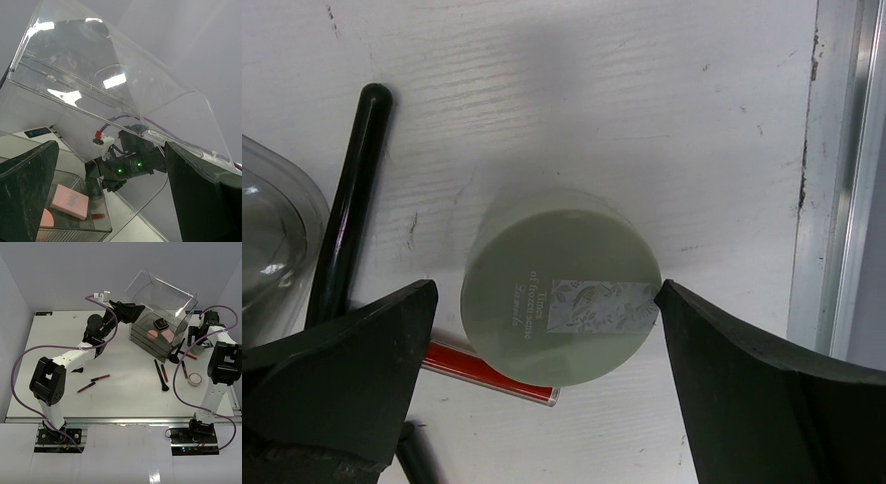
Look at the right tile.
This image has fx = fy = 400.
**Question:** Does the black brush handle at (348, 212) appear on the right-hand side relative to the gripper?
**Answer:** no

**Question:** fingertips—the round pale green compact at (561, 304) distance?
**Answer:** roughly 0.7 cm

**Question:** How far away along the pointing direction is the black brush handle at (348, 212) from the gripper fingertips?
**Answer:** roughly 2.4 cm

